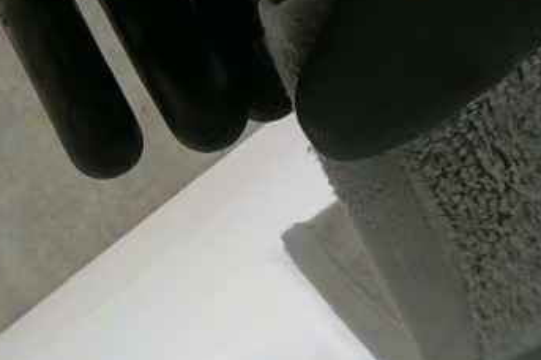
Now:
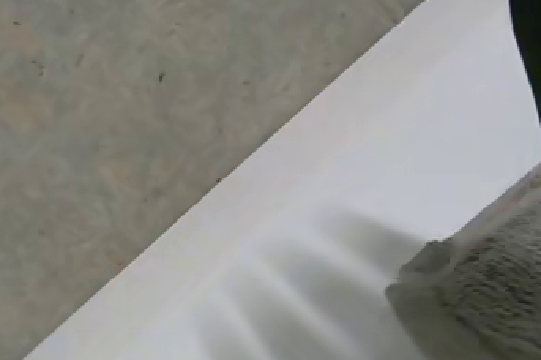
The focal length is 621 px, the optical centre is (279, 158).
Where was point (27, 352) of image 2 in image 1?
[36, 302]
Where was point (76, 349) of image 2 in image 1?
[79, 296]
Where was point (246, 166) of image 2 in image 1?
[202, 179]
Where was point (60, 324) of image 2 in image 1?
[61, 283]
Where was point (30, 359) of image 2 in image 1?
[40, 306]
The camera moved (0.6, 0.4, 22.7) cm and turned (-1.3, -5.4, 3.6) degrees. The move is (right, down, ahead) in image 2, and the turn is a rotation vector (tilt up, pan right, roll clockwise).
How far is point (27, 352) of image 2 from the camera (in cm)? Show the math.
Same point in image 1: (36, 302)
Lens distortion: small
Corrected for the turn = (36, 302) rotated by (1.3, 5.4, -3.6) degrees = (111, 296)
Parallax in x = 111 − 27 = 84 px
Pixels from centre = 111 − 279 = -168 px
Depth = (focal length × move right − pixels from centre × move ahead) / parallax = (621 × 0.6 − (-168) × 22.7) / 84 = (372.6 − (-3813.6)) / 84 = 4186.2 / 84 = 49.8 cm
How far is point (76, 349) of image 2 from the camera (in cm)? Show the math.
Same point in image 1: (79, 296)
Lens distortion: small
Corrected for the turn = (79, 296) rotated by (1.3, 5.4, -3.6) degrees = (151, 288)
Parallax in x = 151 − 76 = 75 px
Pixels from centre = 151 − 279 = -128 px
Depth = (focal length × move right − pixels from centre × move ahead) / parallax = (621 × 0.6 − (-128) × 22.7) / 75 = (372.6 − (-2905.6)) / 75 = 3278.2 / 75 = 43.7 cm
